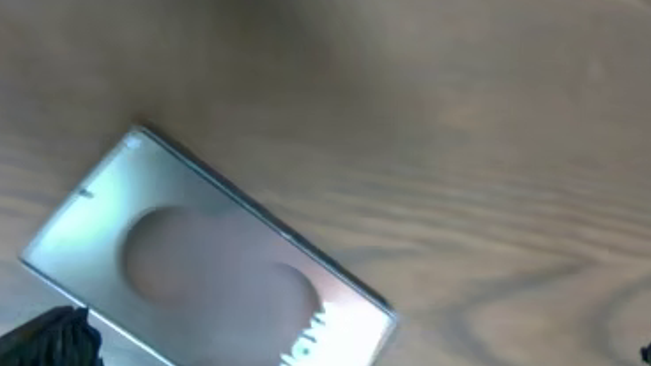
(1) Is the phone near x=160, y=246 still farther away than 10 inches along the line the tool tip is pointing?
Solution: no
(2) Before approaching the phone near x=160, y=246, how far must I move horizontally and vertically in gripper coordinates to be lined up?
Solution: left: 4.2 inches and down: 3.7 inches
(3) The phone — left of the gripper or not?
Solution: yes
